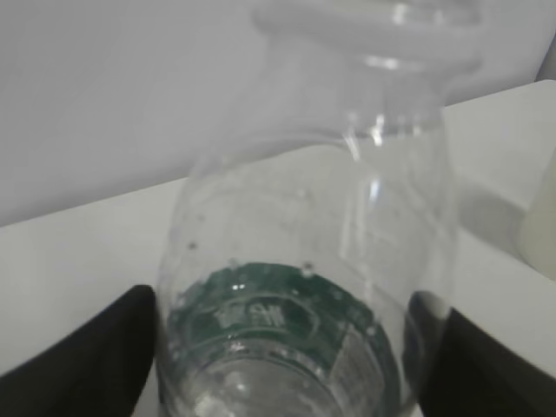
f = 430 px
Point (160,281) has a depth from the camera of 22.2 cm.
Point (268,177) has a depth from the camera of 31.7 cm.
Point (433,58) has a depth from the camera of 48.4 cm.
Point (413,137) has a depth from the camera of 42.0 cm.
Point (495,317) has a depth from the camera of 23.1 cm.
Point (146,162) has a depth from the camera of 29.8 cm.
